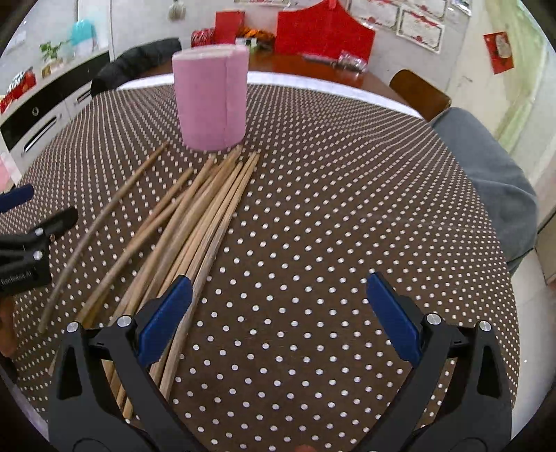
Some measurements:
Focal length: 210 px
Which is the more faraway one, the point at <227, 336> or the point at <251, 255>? Probably the point at <251, 255>.
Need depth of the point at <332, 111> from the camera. Around 32.3 cm.
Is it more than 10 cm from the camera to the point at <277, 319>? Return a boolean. true
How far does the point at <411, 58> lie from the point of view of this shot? Depth: 75.0 cm.
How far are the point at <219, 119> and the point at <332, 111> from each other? Straight line: 21.1 cm.
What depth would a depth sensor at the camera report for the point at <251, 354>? Roughly 11.0 cm from the viewpoint.
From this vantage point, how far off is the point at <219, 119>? Roughly 19.4 cm.
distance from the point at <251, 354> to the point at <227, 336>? Looks like 1.9 cm.
